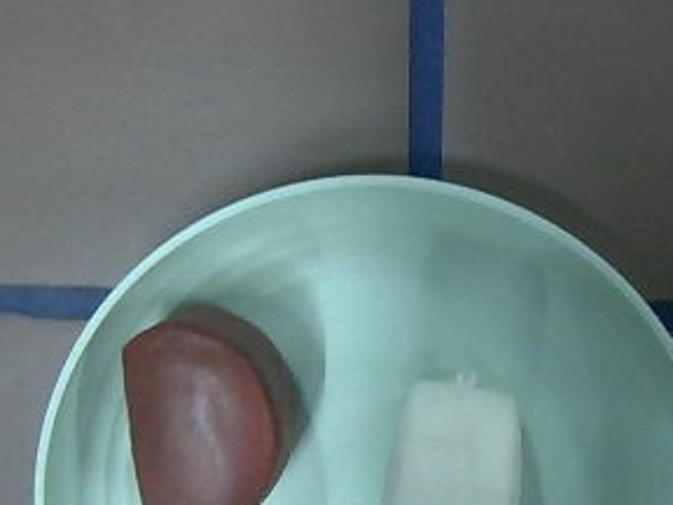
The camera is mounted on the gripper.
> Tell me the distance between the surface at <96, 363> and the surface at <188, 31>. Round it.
0.10 m
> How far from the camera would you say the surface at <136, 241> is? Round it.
0.34 m
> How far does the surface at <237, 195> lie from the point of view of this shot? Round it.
0.33 m
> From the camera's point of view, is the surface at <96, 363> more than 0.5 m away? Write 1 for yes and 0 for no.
0
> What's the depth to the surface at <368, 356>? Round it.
0.33 m
